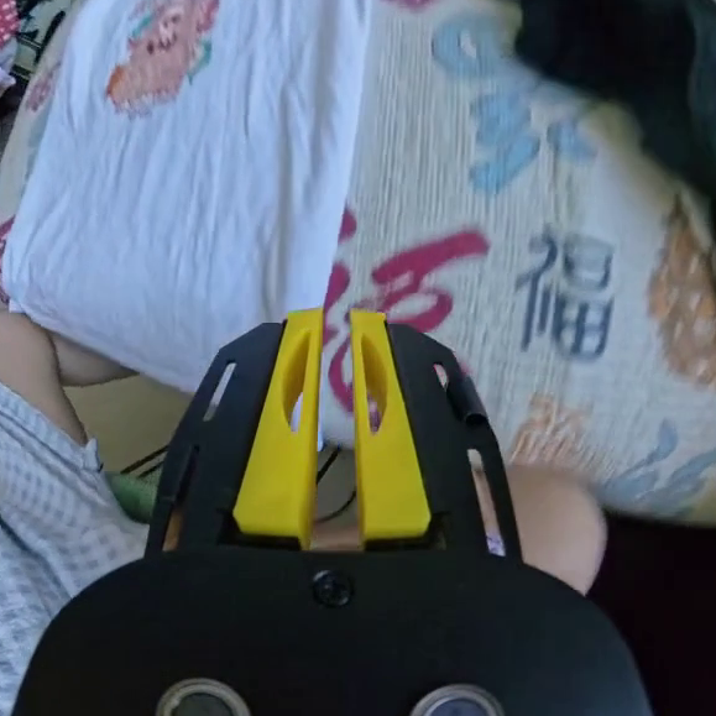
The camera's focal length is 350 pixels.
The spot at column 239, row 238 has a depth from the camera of 307 mm.
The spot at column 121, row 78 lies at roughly 326 mm from the camera.
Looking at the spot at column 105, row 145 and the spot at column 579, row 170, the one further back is the spot at column 105, row 145.
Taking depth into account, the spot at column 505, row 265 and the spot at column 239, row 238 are 241 mm apart.
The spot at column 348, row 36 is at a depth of 248 mm.
